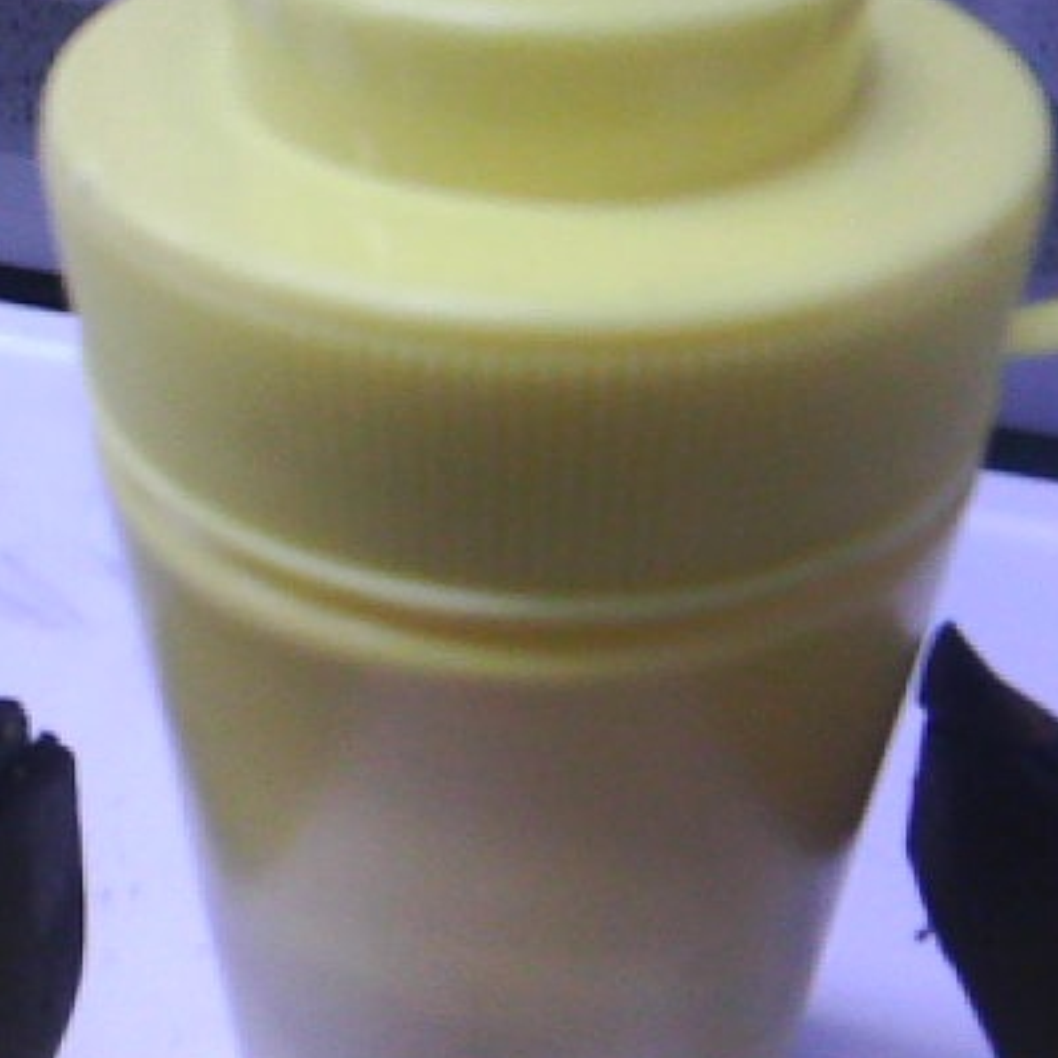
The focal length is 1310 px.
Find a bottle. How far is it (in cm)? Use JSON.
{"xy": [547, 233], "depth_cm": 7.5}
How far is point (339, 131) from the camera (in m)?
0.078
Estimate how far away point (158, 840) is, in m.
0.230
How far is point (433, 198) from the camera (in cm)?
7.7
